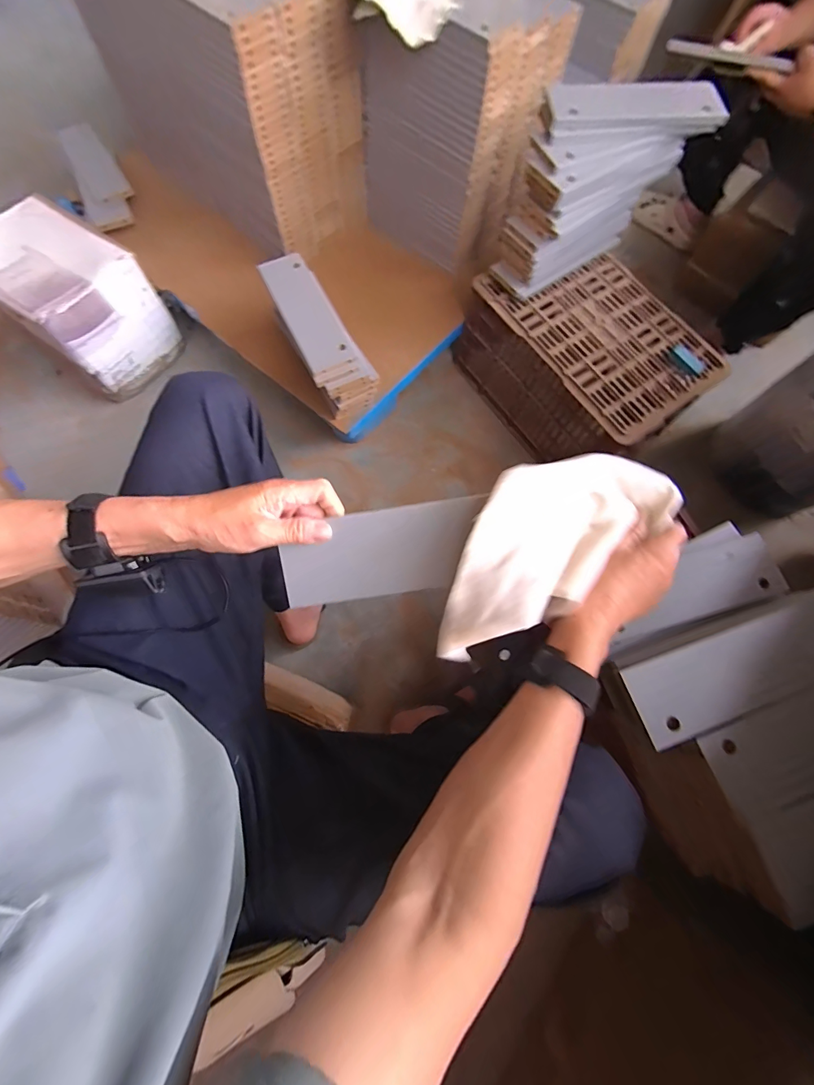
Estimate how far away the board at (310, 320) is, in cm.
73.2
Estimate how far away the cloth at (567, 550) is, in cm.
35.1
